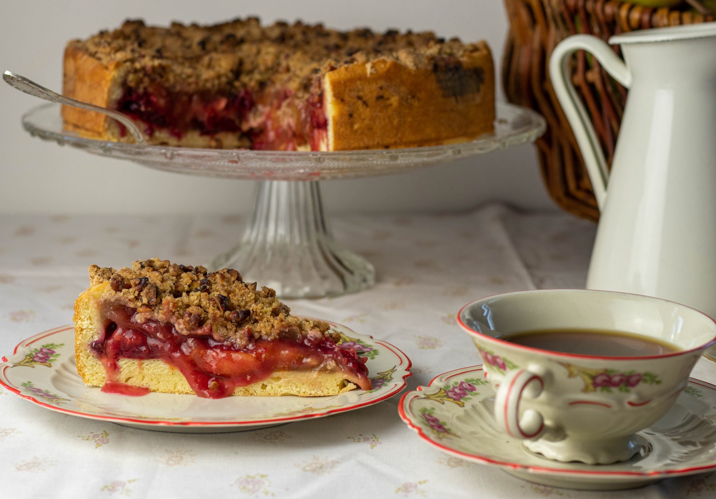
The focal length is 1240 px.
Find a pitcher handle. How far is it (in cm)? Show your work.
Position in the image: (576, 105)
Edge pixels: (579, 34), (599, 209)
Span in the image = sqrt((599 - 579)^2 + (209 - 34)^2) = 176 px
True span: about 10.0 cm
Distance = focal length * true span / span in the image = 1240 * 10.0 / 176 = 70.5 cm
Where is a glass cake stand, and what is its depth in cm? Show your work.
Position in the image: (291, 196)
Edge pixels: (26, 128), (534, 139)
Span in the image = sqrt((534 - 26)^2 + (139 - 128)^2) = 508 px
True span: about 30.8 cm
Distance = focal length * true span / span in the image = 1240 * 30.8 / 508 = 75.2 cm
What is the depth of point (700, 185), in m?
0.63
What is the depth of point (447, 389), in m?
0.55
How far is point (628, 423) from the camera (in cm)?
50.3
